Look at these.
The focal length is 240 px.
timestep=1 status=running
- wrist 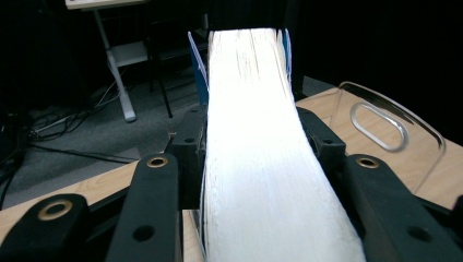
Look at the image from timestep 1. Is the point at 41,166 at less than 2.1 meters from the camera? Yes
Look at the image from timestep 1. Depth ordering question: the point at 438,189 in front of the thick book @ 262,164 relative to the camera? No
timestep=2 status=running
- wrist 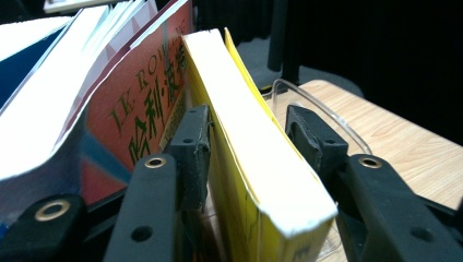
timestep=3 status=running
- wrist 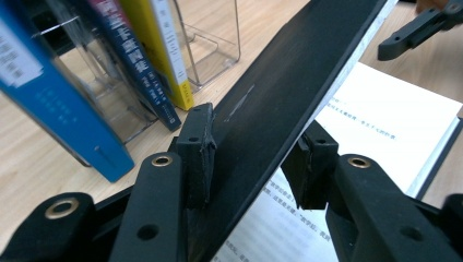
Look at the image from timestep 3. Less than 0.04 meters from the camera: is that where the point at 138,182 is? No
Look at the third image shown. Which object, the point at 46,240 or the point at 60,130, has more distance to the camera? The point at 60,130
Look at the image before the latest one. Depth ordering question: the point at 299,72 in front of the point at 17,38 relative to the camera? No
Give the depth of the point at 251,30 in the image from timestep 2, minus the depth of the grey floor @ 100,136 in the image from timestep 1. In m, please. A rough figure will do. 0.9 meters
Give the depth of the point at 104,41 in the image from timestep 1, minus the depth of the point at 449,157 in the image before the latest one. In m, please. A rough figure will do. 1.2 meters
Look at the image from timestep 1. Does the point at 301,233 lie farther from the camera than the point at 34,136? No
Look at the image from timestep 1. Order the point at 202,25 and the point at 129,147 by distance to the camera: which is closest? The point at 129,147
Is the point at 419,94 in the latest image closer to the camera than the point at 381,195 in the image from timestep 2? No
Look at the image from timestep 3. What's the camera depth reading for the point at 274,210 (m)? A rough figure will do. 0.2 meters
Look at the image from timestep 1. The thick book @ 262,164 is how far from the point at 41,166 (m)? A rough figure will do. 1.6 meters
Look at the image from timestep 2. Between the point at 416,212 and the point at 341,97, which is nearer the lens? The point at 416,212
